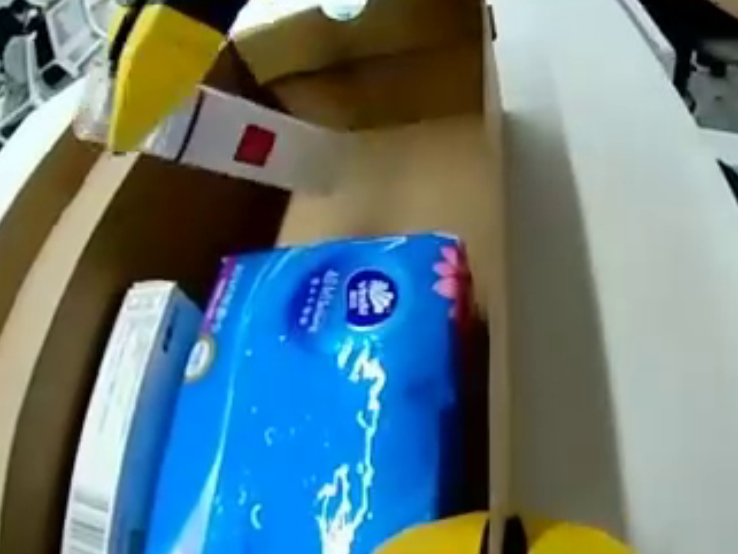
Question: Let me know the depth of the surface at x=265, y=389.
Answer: Approx. 13.7 cm.

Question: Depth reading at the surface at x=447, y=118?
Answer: Approx. 28.4 cm.

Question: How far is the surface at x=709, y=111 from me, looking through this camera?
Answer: Approx. 112.9 cm.

